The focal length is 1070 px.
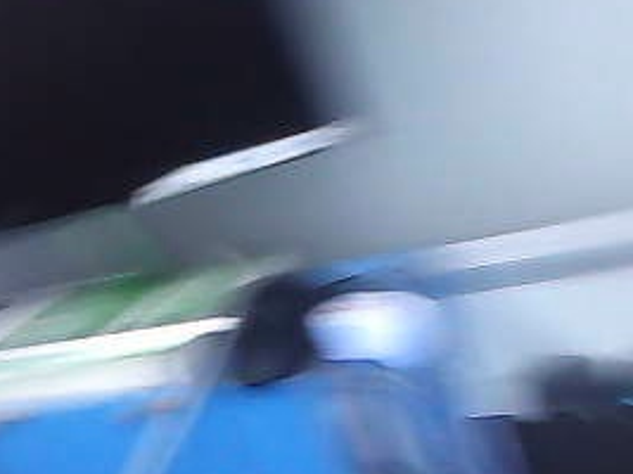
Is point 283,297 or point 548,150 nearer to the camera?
point 283,297

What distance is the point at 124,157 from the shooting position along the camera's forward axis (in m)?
0.689

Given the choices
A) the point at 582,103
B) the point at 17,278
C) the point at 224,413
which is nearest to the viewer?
the point at 224,413

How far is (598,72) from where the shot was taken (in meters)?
0.681

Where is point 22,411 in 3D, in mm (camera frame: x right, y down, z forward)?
(-186, 111, 670)

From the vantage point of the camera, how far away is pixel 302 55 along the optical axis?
62.3 cm

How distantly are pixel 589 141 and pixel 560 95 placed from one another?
0.112ft

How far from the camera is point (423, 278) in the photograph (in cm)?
71.6

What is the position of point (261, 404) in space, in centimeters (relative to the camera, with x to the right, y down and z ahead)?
(-3.1, 9.4, 60.1)

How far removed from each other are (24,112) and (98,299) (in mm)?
158

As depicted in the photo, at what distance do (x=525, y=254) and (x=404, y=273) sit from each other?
0.084 meters

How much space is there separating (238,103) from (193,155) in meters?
0.049

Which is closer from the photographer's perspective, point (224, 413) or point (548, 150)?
point (224, 413)

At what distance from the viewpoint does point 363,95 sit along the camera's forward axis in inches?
28.93

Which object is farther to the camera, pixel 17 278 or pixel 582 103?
pixel 17 278

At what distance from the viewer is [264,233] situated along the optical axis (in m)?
0.799

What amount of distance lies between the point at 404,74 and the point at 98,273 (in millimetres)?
298

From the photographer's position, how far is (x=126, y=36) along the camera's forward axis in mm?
653

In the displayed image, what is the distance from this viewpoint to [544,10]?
67.9 cm

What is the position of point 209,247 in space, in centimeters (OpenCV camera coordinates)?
(-8.2, 0.8, 81.9)

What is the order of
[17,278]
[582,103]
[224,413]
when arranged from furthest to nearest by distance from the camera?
[17,278], [582,103], [224,413]

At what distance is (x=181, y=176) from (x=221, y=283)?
0.308 ft

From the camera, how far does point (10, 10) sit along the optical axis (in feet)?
2.199
